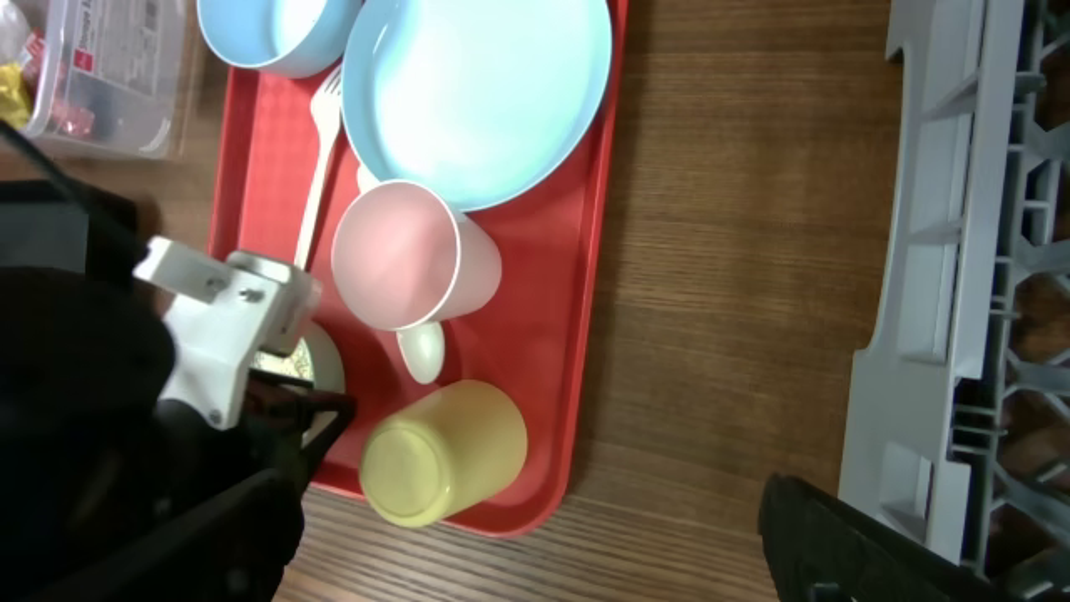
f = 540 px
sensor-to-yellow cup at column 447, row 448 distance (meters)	0.266
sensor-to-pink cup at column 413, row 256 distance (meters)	0.330
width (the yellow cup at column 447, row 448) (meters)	0.061
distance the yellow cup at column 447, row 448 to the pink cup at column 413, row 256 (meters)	0.122
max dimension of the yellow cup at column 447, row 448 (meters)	0.100
